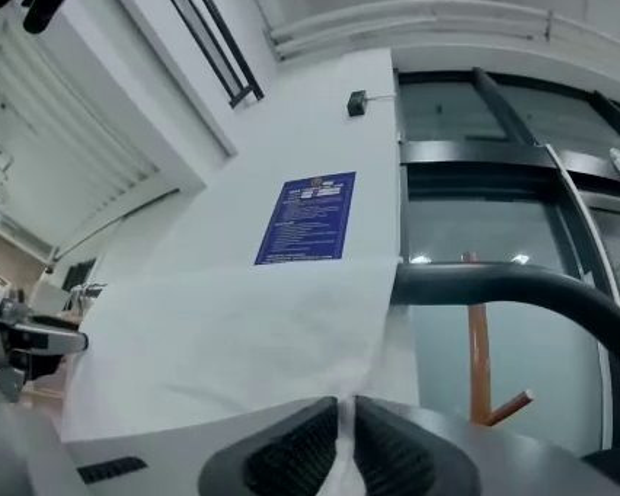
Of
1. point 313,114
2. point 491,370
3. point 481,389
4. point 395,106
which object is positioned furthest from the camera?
point 313,114

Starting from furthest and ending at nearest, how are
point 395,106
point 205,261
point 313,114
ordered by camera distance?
point 313,114
point 395,106
point 205,261

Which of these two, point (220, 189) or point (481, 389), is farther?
point (220, 189)

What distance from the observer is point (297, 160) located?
3.326ft

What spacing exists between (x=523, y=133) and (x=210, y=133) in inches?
82.27

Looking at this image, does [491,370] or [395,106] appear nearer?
[491,370]

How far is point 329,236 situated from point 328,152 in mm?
485

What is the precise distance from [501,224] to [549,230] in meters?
0.29

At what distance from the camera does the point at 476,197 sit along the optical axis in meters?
1.03

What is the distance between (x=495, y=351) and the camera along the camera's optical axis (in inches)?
22.69

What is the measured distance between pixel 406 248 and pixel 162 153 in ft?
4.42

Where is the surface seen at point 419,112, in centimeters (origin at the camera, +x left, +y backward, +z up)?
(-97.6, -181.8, 132.9)

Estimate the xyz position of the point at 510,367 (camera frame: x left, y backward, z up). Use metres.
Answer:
(-0.724, -0.520, -0.412)

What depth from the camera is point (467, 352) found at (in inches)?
24.17

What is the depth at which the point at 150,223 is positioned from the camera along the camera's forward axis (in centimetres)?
140.5

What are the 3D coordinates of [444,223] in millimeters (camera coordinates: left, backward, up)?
(-691, -1023, 151)

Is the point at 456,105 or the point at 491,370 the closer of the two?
the point at 491,370

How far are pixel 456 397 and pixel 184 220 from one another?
1510mm

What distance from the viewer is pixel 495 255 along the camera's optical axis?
2.687ft

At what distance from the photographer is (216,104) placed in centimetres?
121.4

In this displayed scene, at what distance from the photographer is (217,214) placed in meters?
1.04

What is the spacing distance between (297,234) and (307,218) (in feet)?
0.23

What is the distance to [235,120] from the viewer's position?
53.63 inches
